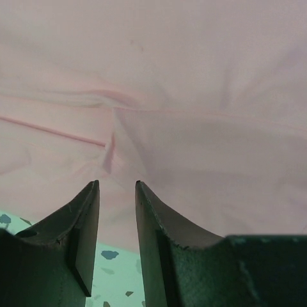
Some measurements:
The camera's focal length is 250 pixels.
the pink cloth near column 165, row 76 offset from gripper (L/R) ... Right 3.9 cm
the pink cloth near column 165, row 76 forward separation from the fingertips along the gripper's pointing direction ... 9.8 cm
